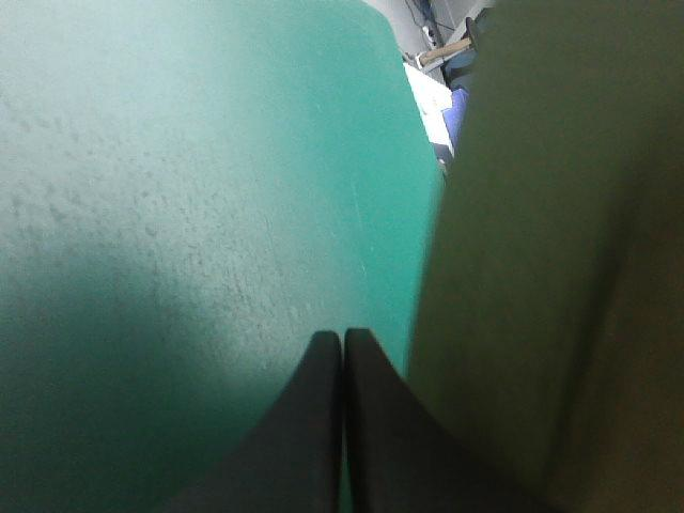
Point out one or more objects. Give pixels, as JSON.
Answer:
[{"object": "brown board", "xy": [556, 268]}, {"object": "table cover", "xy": [193, 192]}]

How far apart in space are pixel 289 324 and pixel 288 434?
0.35 m

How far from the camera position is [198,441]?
31.7 centimetres

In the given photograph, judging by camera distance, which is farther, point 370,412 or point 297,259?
point 297,259

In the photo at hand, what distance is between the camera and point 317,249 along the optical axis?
496 millimetres

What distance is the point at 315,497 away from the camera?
0.199ft

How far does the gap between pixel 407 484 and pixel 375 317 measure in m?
0.49

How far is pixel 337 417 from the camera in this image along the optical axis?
95 mm

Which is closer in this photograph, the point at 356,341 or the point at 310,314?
the point at 356,341

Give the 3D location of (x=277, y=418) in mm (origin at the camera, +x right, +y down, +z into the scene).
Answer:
(-9, 29, 81)

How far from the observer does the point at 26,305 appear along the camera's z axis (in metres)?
0.26

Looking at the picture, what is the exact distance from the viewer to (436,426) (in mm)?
78

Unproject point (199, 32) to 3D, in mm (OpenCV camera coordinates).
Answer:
(-114, -163, 439)

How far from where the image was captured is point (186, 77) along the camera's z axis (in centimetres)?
40.7

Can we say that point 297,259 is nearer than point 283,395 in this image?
No

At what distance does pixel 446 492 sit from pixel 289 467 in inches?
0.78

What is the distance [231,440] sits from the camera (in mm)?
338
